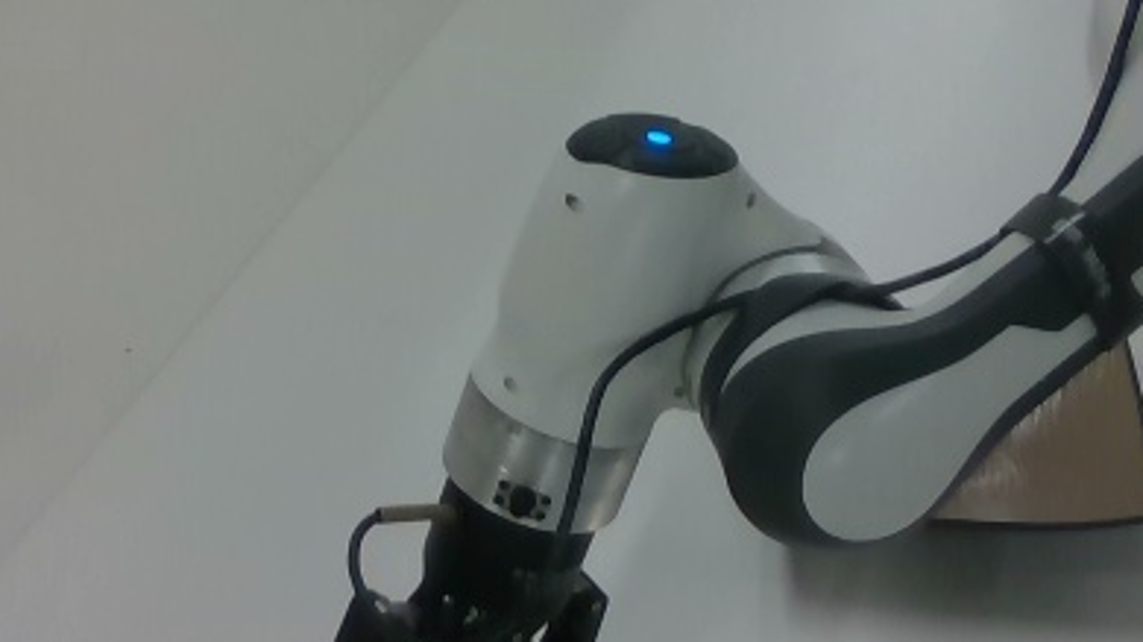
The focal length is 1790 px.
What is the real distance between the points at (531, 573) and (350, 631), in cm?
9.1
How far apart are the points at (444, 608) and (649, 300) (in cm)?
18.9
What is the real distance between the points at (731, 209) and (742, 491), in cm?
11.8
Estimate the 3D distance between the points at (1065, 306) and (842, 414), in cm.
9.8
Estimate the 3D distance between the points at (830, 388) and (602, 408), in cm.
11.1
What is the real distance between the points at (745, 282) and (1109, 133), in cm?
15.7
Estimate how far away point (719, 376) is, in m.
0.752
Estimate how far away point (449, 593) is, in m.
0.828
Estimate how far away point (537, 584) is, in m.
0.819
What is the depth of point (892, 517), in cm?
71.2
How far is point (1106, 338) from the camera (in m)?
0.715
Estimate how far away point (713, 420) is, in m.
0.760
